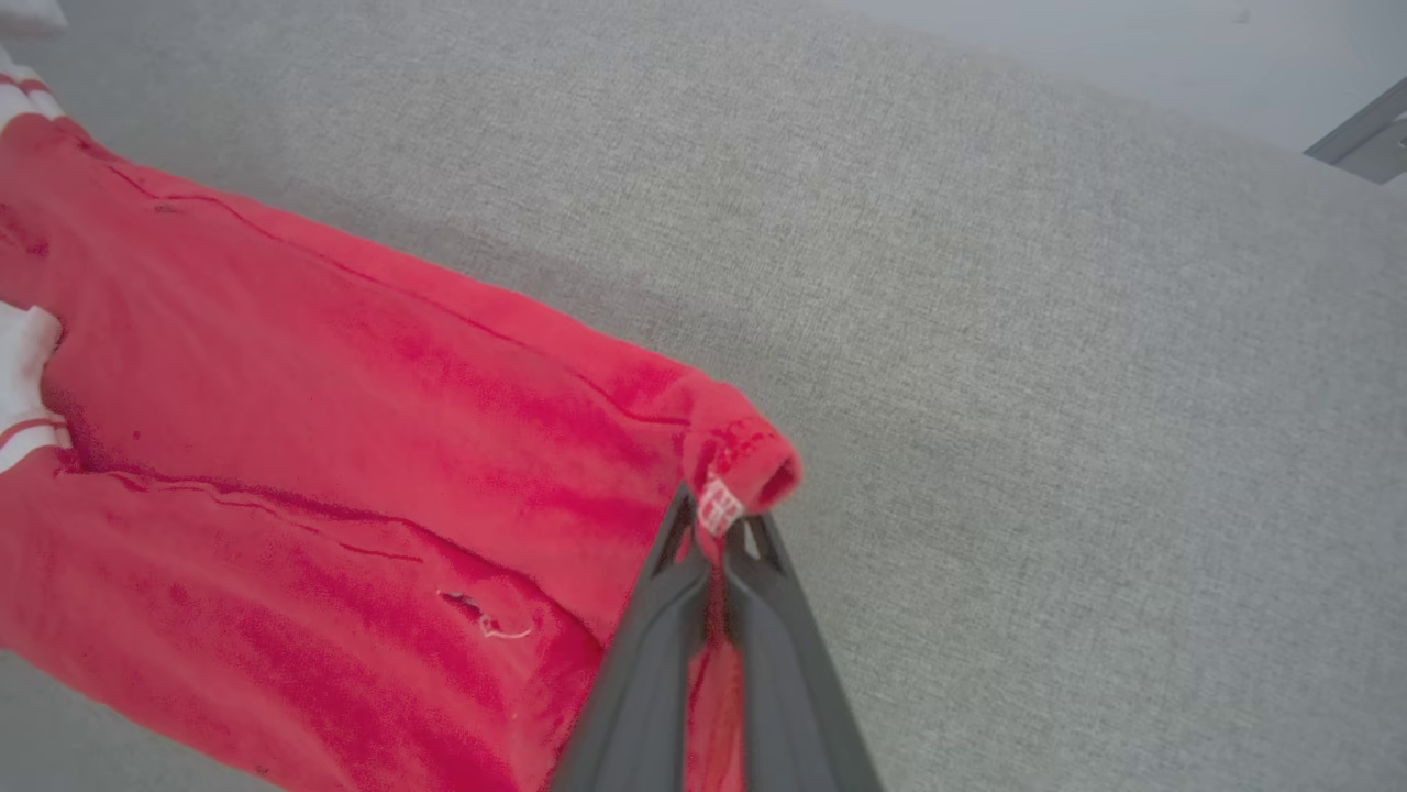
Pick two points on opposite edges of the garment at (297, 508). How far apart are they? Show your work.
Real size ~ 19.2 cm
Opposite edges: (192, 746), (409, 258)
Apparent size = sqrt((409 - 192)**2 + (746 - 258)**2) = 534 px
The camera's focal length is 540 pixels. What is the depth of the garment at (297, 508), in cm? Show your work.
Depth = focal length * real size / apparent size = 540 * 19.2 / 534 = 19.4 cm
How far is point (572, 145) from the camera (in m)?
0.232
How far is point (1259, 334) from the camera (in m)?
0.207
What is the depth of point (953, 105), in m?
0.236
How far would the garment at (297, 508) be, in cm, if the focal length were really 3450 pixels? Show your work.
Depth = focal length * real size / apparent size = 3450 * 19.2 / 534 = 124.0 cm
